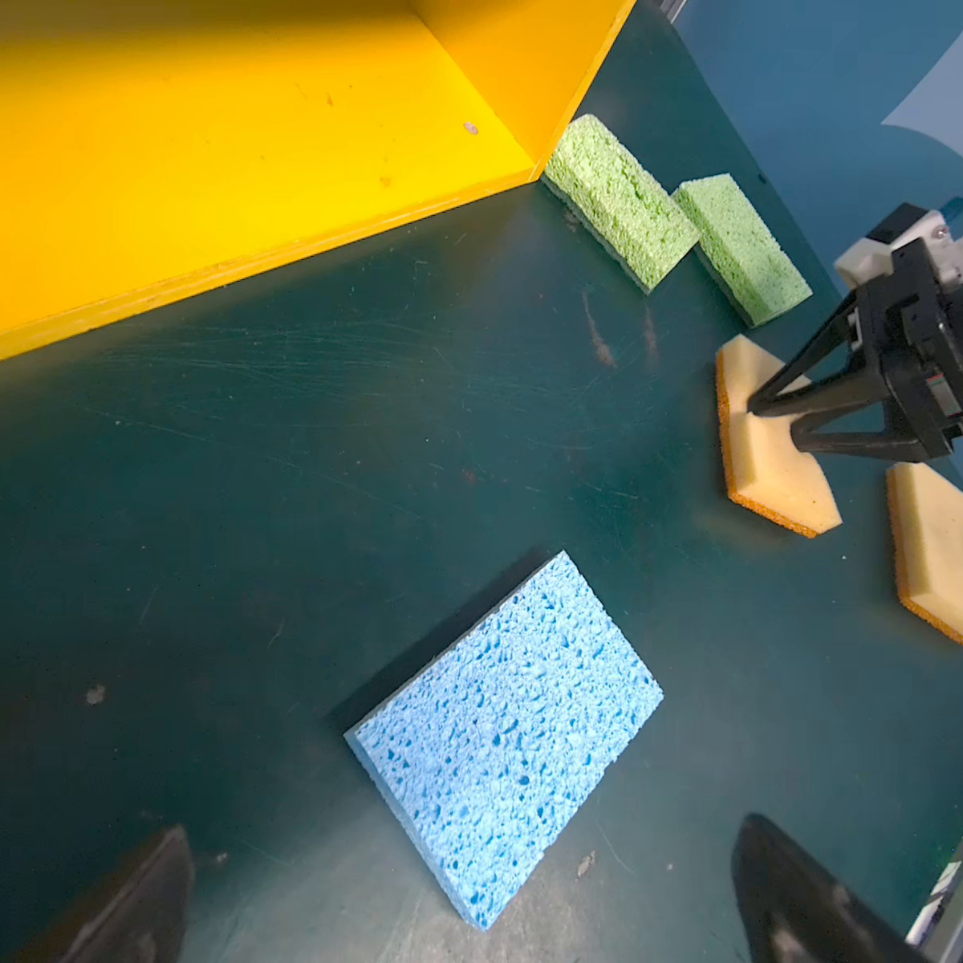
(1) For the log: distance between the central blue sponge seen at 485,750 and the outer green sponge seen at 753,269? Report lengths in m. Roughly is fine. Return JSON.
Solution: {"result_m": 0.38}
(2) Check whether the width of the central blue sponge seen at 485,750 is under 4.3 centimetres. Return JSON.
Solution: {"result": false}
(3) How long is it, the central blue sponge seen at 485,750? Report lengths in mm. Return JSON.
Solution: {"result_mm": 117}
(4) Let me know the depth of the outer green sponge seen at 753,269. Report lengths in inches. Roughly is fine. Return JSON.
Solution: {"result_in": 15}
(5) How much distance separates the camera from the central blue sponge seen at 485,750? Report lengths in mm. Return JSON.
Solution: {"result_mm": 199}
